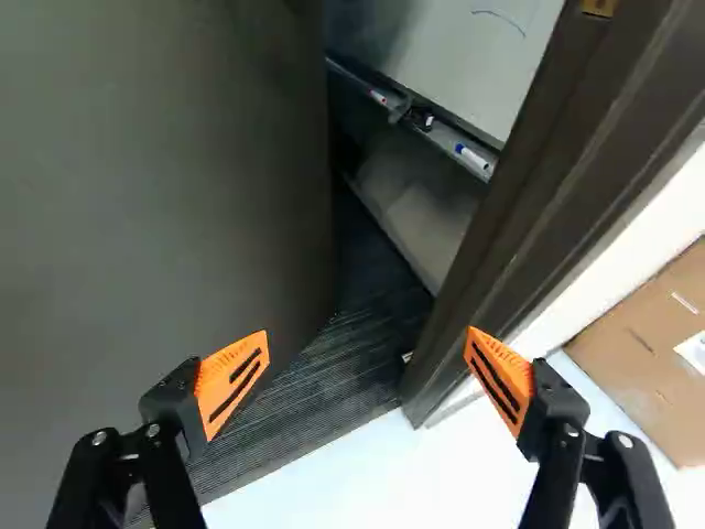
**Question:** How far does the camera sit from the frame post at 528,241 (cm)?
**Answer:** 28

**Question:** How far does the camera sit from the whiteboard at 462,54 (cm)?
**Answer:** 64

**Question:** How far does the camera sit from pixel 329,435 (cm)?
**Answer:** 80

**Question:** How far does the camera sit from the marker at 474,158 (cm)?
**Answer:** 66

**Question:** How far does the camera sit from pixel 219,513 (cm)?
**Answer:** 64

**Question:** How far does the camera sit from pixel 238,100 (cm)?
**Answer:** 38

